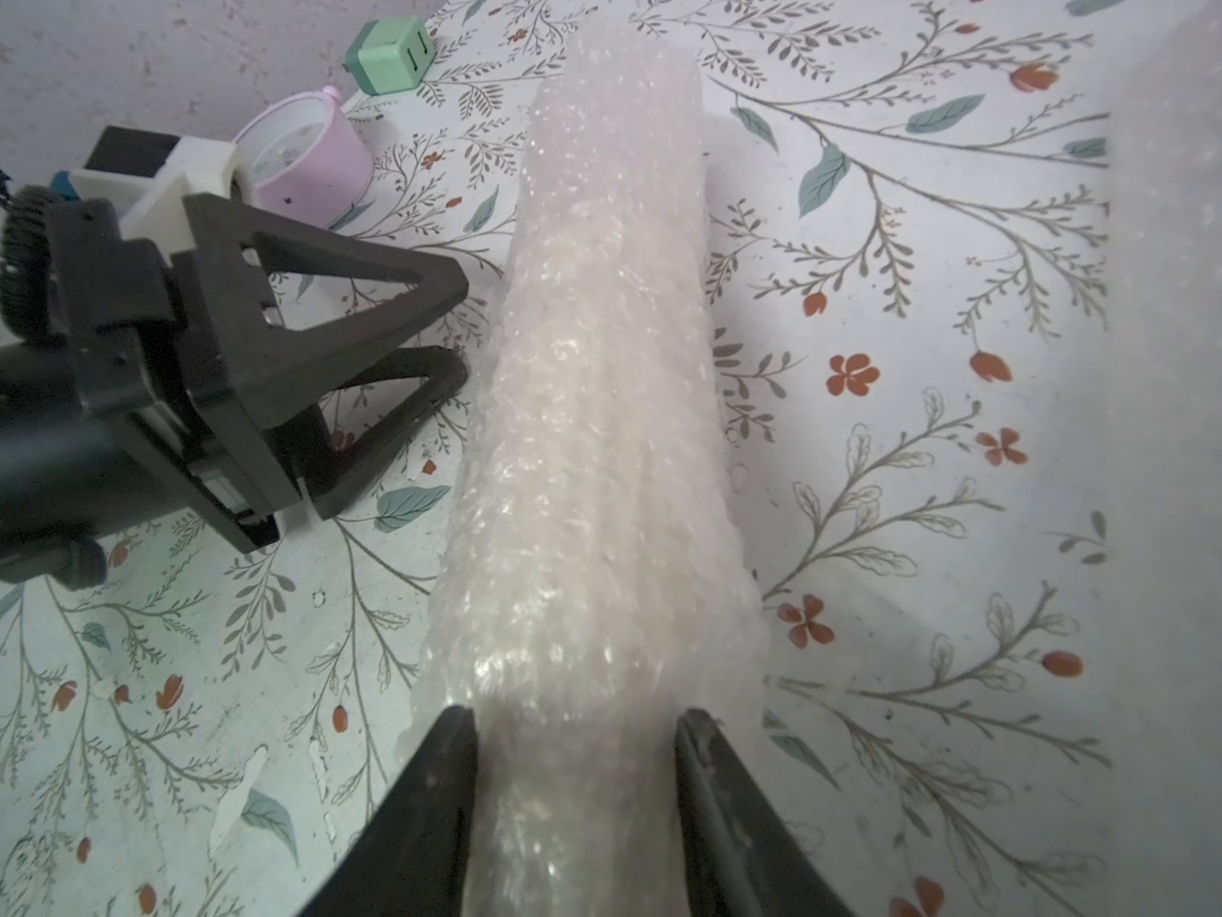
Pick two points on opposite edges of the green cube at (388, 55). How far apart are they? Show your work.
Real size ≈ 5.9 cm
Edge pixels: (345, 62), (433, 48)
Size in pixels = √((433 − 345)² + (62 − 48)²) = 89 px
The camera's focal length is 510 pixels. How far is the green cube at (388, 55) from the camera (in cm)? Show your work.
Depth = focal length × real size / size in pixels = 510 × 5.9 / 89 = 33.8 cm
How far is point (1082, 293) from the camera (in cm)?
16.4
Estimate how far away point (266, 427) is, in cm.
14.3
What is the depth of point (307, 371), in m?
0.144
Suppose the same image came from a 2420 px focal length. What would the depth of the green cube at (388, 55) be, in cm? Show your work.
Depth = focal length × real size / size in pixels = 2420 × 5.9 / 89 = 160.4 cm
